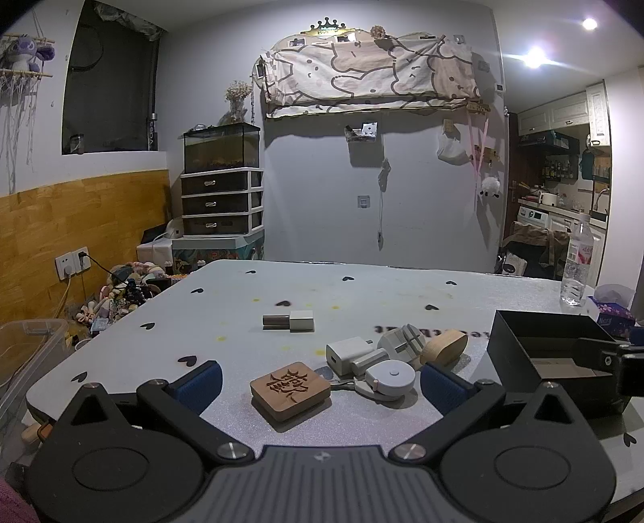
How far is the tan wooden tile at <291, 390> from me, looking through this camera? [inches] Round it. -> about 12 inches
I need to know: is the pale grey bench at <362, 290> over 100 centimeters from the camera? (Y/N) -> N
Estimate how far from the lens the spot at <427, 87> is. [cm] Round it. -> about 99 centimeters
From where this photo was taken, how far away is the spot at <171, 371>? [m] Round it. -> about 0.36 meters
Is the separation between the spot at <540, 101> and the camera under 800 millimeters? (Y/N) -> N
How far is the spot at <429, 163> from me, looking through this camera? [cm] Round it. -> about 115 centimeters
